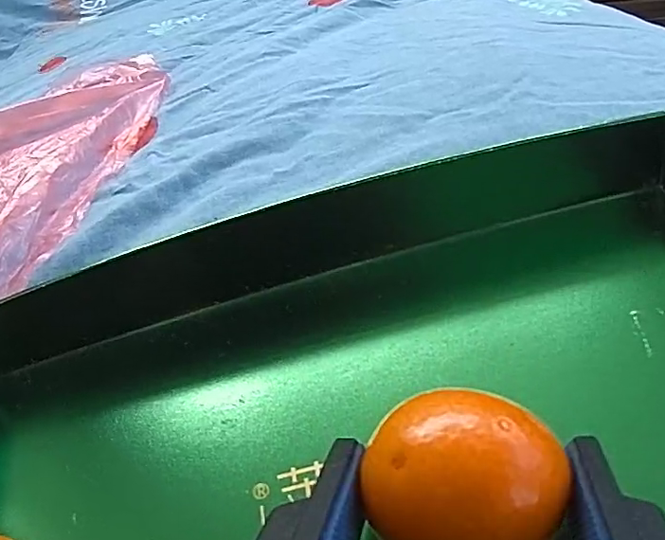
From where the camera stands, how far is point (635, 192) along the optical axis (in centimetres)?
19.1

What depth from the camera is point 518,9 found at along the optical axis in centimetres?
42.7

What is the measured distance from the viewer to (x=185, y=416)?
0.169m

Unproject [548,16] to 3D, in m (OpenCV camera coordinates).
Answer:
(0.158, -0.200, 0.399)

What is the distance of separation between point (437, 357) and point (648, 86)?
0.208 metres

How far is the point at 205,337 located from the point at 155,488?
2.19 inches

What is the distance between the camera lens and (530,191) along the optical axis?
7.51 inches

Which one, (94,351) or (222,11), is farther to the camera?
(222,11)

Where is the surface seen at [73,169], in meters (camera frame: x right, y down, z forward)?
(-0.153, -0.058, 0.313)

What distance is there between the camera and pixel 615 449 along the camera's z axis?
12.4 cm

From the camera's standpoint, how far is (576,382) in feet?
0.467

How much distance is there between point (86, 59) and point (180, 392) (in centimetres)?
58.1

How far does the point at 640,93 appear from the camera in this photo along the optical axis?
257mm

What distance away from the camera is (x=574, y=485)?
9.6 cm

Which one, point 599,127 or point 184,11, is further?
point 184,11

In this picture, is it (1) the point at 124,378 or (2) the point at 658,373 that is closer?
(2) the point at 658,373

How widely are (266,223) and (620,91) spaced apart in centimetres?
19.9
